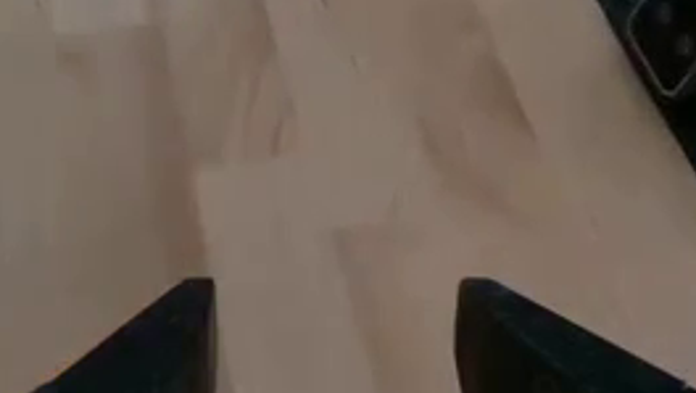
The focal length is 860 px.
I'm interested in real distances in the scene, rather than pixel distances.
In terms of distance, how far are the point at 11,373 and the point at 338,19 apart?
20.0cm

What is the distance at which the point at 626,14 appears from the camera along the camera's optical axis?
1.288 ft

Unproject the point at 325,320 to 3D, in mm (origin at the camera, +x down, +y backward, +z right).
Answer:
(42, -296, -8)

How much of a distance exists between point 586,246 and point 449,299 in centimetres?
5.9

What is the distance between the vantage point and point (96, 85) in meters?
0.339

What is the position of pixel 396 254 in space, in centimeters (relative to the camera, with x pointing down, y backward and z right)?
(2.1, -31.3, 1.7)

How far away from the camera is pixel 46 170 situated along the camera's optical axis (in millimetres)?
315

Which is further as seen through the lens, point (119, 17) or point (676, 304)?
point (119, 17)

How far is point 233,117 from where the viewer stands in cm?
33.9

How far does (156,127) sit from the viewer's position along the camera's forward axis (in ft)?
1.086

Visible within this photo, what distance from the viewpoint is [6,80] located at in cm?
33.5

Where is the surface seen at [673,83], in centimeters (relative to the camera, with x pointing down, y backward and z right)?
(-4.5, -35.0, 12.8)

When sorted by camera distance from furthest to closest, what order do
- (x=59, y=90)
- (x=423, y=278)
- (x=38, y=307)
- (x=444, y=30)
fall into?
(x=444, y=30) > (x=59, y=90) > (x=423, y=278) > (x=38, y=307)

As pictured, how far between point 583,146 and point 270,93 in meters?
0.128

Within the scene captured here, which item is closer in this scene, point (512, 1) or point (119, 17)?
point (119, 17)

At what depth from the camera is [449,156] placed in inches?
13.40

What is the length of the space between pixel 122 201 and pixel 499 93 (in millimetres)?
161

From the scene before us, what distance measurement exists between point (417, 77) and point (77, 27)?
0.146 metres

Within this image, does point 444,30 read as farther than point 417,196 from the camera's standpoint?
Yes

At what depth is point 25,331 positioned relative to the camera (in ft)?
0.916

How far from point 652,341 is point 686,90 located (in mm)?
103

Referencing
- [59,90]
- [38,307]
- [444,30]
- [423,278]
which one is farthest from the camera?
[444,30]

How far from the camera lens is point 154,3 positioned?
1.203 ft
